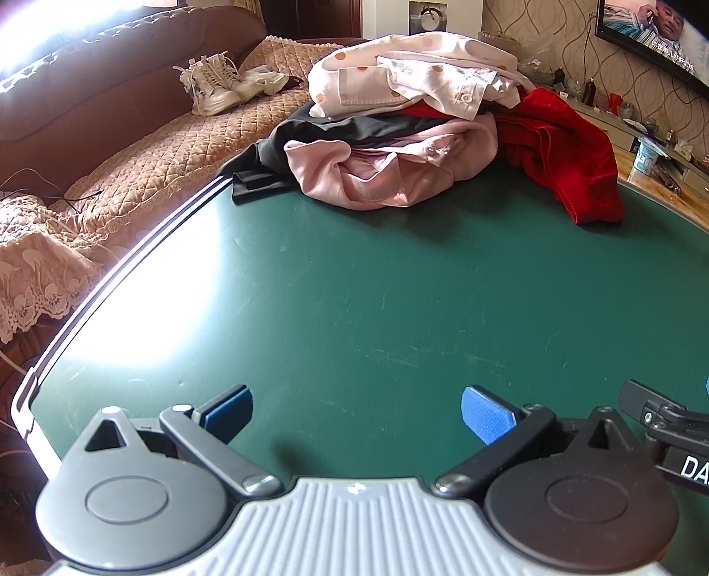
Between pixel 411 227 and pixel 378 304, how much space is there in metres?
0.09

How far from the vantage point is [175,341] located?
19.3 centimetres

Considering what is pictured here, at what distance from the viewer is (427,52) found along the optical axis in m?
0.33

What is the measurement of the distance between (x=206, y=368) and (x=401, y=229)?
18.0cm

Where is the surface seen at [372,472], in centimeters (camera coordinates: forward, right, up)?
(14.2, 0.6, -7.9)

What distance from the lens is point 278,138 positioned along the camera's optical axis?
0.27 meters

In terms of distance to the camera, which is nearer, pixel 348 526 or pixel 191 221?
pixel 348 526

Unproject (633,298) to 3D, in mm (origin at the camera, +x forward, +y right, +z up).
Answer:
(210, 237, 7)

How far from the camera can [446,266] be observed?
0.23 m

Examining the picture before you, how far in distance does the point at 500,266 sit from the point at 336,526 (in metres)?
0.23

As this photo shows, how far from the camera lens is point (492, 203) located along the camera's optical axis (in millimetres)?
289

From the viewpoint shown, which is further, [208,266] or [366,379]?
[208,266]

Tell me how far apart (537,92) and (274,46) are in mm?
1314

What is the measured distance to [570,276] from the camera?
22.6 cm

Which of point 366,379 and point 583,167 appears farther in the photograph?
point 583,167

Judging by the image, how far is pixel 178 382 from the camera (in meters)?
0.17

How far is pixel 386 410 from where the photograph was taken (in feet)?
0.54

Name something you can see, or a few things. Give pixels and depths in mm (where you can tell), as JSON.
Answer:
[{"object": "white dotted garment", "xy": [399, 71], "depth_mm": 304}, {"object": "pink garment", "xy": [377, 173]}, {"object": "black garment", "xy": [319, 129], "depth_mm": 278}, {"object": "red garment", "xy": [572, 151], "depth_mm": 290}]
